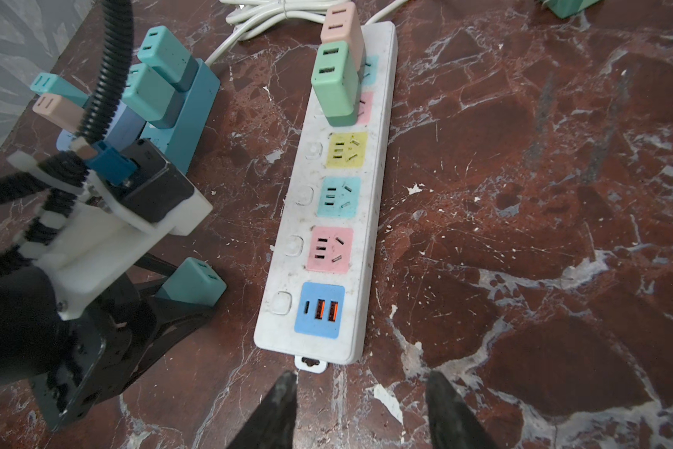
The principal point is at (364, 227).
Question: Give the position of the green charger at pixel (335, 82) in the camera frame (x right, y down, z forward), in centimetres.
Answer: (-1.7, -10.5, 19.5)

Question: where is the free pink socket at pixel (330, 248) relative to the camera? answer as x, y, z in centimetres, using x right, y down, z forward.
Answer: (-2.1, 1.1, 20.2)

